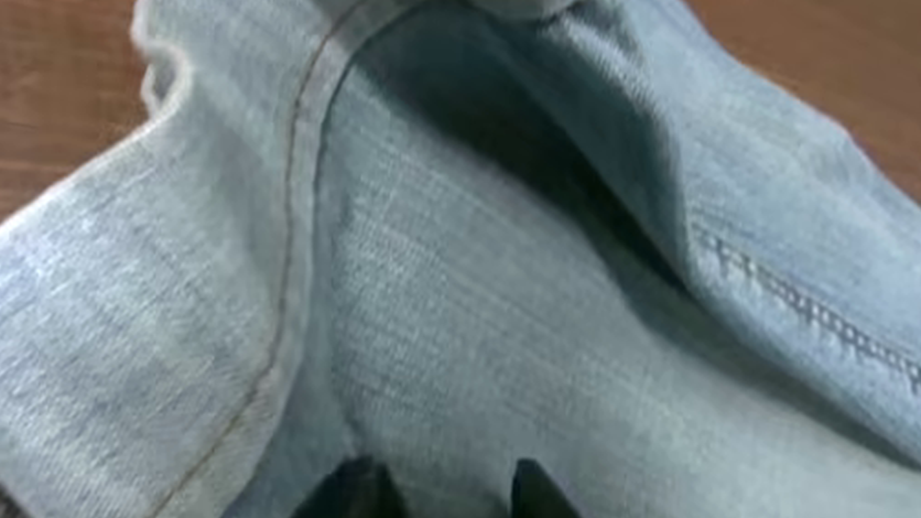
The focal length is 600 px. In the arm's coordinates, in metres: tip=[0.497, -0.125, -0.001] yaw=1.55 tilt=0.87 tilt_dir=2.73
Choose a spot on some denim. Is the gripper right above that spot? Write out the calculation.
Denim: at (471, 238)
Going straight down, the gripper lands at: (412, 487)
Gap right in the picture ~ 0.013 m
Gap up in the picture ~ 0.051 m
Picture right, in the arm's axes = (cos(yaw), sin(yaw)) = (cos(1.55), sin(1.55)) = (0.021, 1.000)
Picture up, in the arm's axes = (-sin(yaw), cos(yaw)) = (-1.000, 0.021)
Move = gap right * picture right + gap up * picture up = 0.013 * (0.021, 1.000) + 0.051 * (-1.000, 0.021) = (-0.051, 0.014) m
Target = tip + move = (0.497, -0.125) + (-0.051, 0.014) = (0.446, -0.111) m
Distance to move = sqrt((-0.051)**2 + 0.014**2) = 0.053 m
Lined up (within 0.02 m)? 0.053 >= 0.02, so no
